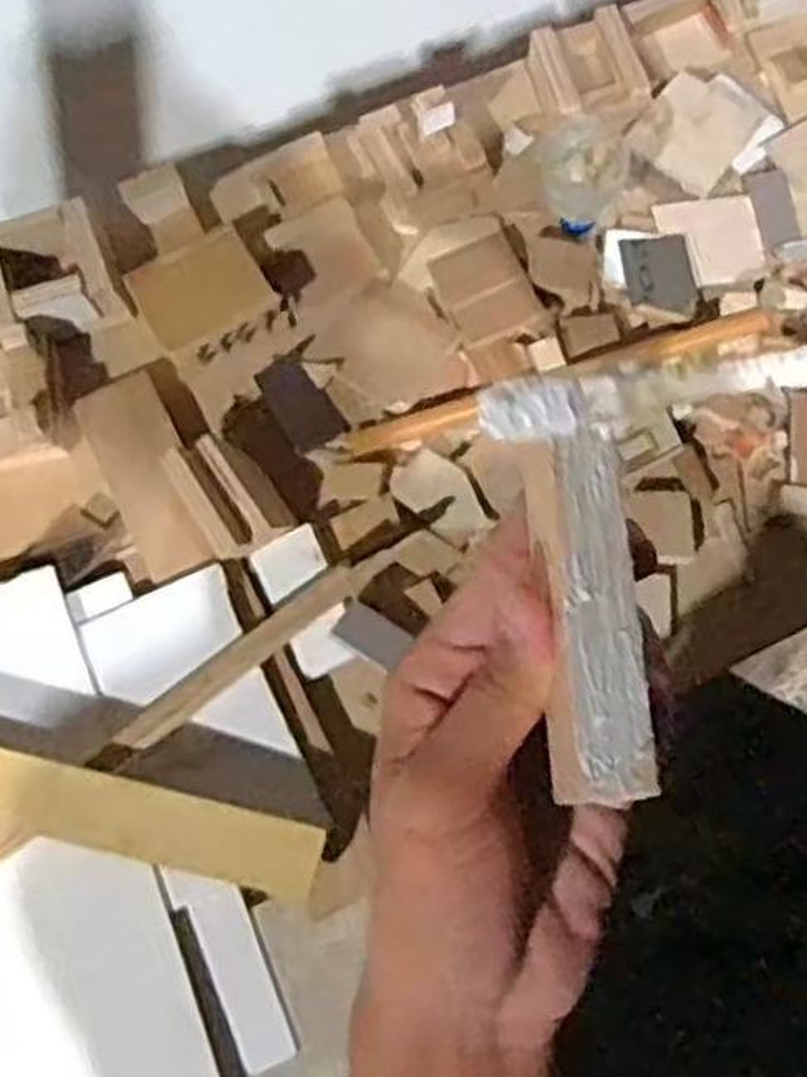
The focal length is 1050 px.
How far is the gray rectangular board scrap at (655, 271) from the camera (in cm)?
83.3
